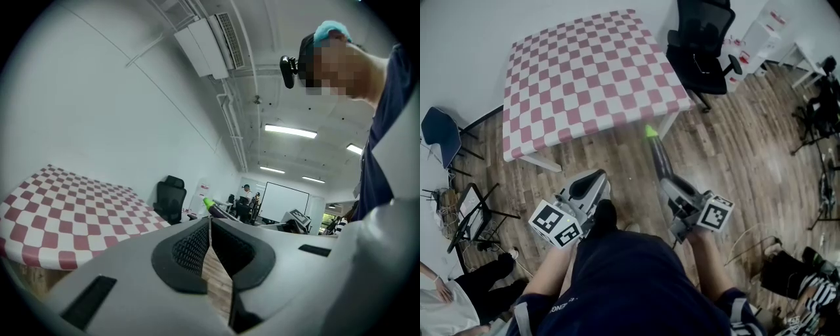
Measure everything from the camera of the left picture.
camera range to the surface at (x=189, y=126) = 158.6 centimeters
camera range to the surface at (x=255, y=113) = 228.3 centimeters
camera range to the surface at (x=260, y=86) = 156.4 centimeters
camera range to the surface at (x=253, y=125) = 269.6 centimeters
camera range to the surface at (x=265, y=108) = 198.0 centimeters
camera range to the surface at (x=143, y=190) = 118.5 centimeters
